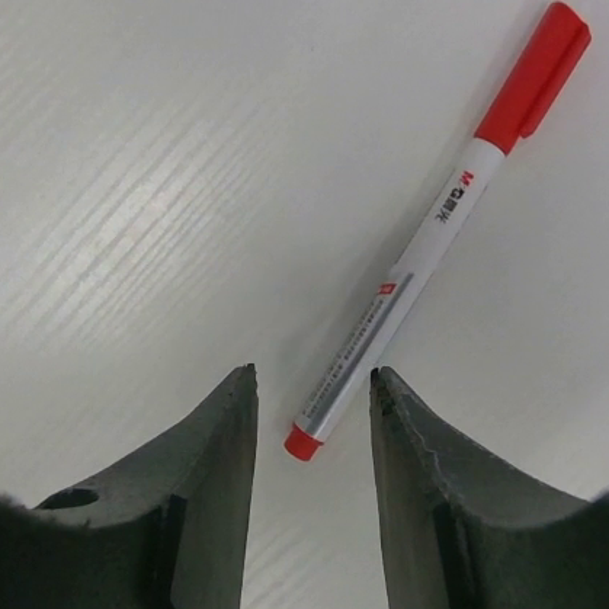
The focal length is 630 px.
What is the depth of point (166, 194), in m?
0.173
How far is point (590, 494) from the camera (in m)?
0.186
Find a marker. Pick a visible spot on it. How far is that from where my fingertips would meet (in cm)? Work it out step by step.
Where the fingertips would meet: pixel (312, 378), depth ~ 15.0 cm
Marker: pixel (551, 54), depth ~ 16.5 cm
Forward = object depth - fingertip depth = 16.5 - 15.0 = 1.5 cm
Right of the fingertips ~ 6.3 cm
Down from the fingertips ~ -8.4 cm
Distance = sqrt(forward**2 + right**2 + down**2) = sqrt(1.5**2 + 6.3**2 + (-8.4)**2) = 10.6 cm
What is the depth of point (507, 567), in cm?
4.7
